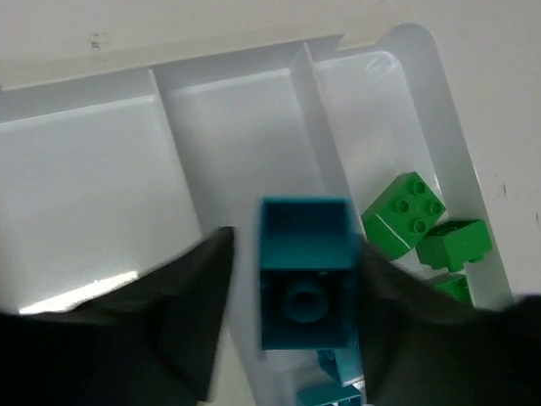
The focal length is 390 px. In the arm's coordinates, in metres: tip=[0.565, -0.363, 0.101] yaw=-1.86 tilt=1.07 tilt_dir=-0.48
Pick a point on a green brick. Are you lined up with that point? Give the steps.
Green brick: pixel (407, 209)
Spot straight below the gripper: (288, 239)
Gap right in the picture: about 0.088 m
Gap up in the picture: about 0.021 m
Picture right, in the arm's axes = (cos(yaw), sin(yaw)) = (cos(-1.86), sin(-1.86)) = (-0.285, -0.958)
Picture up, in the arm's axes = (-sin(yaw), cos(yaw)) = (0.958, -0.285)
Move = gap right * picture right + gap up * picture up = 0.088 * (-0.285, -0.958) + 0.021 * (0.958, -0.285) = (-0.005, -0.090) m
Target = tip + move = (0.565, -0.363) + (-0.005, -0.090) = (0.560, -0.453) m
Distance to move = sqrt((-0.005)^2 + (-0.090)^2) = 0.090 m
Lined up (within 0.02 m)? 0.090 >= 0.02, so no
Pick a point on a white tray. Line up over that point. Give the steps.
White tray: pixel (120, 163)
Spot straight below the gripper: (288, 239)
Gap right in the picture: about -0.071 m
Gap up in the picture: about 0.041 m
Picture right, in the arm's axes = (cos(yaw), sin(yaw)) = (cos(-1.86), sin(-1.86)) = (-0.285, -0.958)
Picture up, in the arm's axes = (-sin(yaw), cos(yaw)) = (0.958, -0.285)
Move = gap right * picture right + gap up * picture up = -0.071 * (-0.285, -0.958) + 0.041 * (0.958, -0.285) = (0.060, 0.056) m
Target = tip + move = (0.565, -0.363) + (0.060, 0.056) = (0.625, -0.307) m
Distance to move = sqrt(0.060^2 + 0.056^2) = 0.082 m
Already lined up (within 0.02 m)? 0.082 >= 0.02, so no
